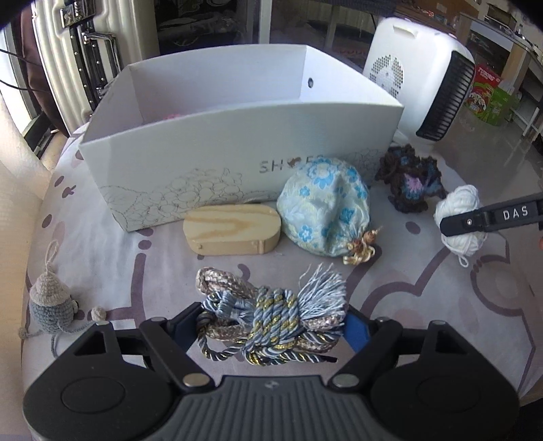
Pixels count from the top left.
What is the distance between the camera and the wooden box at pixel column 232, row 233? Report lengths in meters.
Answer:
0.221 m
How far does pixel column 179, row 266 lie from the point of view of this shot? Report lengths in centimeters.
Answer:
22.7 cm
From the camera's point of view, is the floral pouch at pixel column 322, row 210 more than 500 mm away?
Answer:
No
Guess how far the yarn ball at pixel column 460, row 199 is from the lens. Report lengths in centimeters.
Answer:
18.5 cm
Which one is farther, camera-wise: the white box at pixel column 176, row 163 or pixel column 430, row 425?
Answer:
The white box at pixel column 176, row 163
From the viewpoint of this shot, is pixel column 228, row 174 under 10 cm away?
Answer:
No
